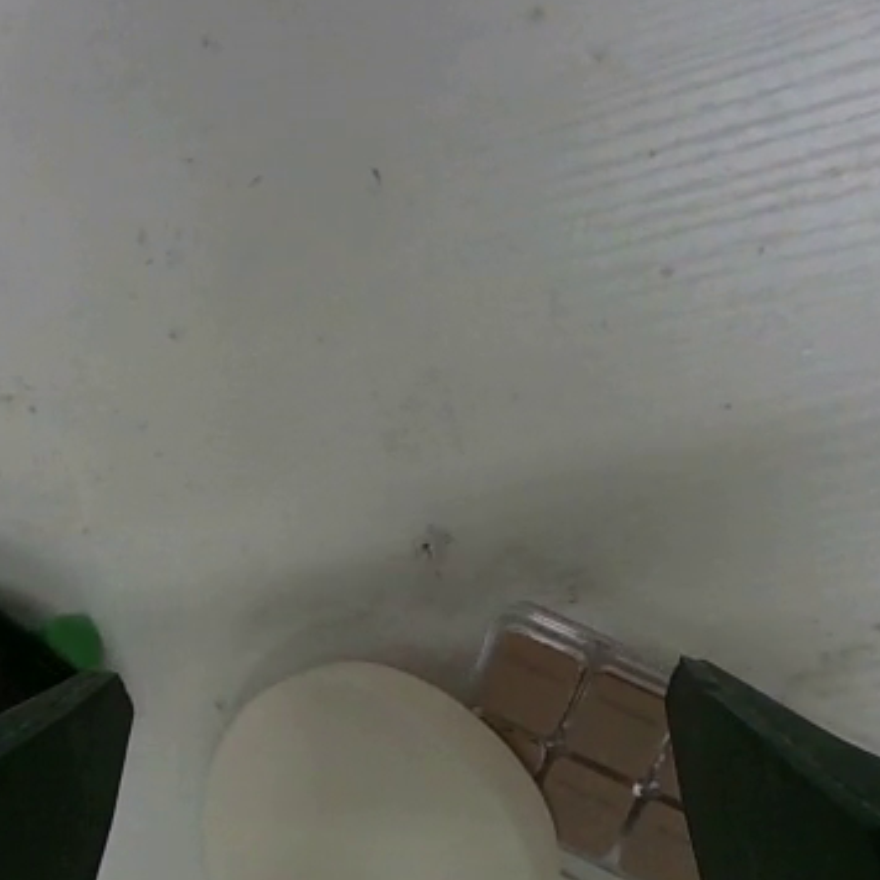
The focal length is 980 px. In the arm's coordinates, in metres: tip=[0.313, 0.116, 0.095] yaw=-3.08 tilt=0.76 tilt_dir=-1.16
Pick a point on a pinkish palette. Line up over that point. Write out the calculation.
Pinkish palette: at (604, 755)
Spot straight below the gripper: (508, 594)
Offset right in the picture: about 0.023 m
Offset up in the picture: about -0.032 m
Picture right, in the arm's axes = (cos(yaw), sin(yaw)) = (cos(-3.08), sin(-3.08)) = (-0.998, -0.062)
Picture up, in the arm's axes = (-sin(yaw), cos(yaw)) = (0.062, -0.998)
Move = offset right * picture right + offset up * picture up = 0.023 * (-0.998, -0.062) + (-0.032) * (0.062, -0.998) = (-0.025, 0.031) m
New position = tip + move = (0.313, 0.116) + (-0.025, 0.031) = (0.288, 0.147) m
Length of the move = sqrt((-0.025)^2 + 0.031^2) = 0.040 m
Lined up before the move (within 0.02 m)? 0.040 >= 0.02, so no
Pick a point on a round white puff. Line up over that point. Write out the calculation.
Round white puff: at (376, 849)
Spot straight below the gripper: (508, 594)
Offset right in the picture: about -0.025 m
Offset up in the picture: about -0.056 m
Picture right, in the arm's axes = (cos(yaw), sin(yaw)) = (cos(-3.08), sin(-3.08)) = (-0.998, -0.062)
Picture up, in the arm's axes = (-sin(yaw), cos(yaw)) = (0.062, -0.998)
Move = offset right * picture right + offset up * picture up = -0.025 * (-0.998, -0.062) + (-0.056) * (0.062, -0.998) = (0.021, 0.057) m
New position = tip + move = (0.313, 0.116) + (0.021, 0.057) = (0.334, 0.173) m
Length of the move = sqrt(0.021^2 + 0.057^2) = 0.061 m
Lined up before the move (within 0.02 m)? 0.061 >= 0.02, so no
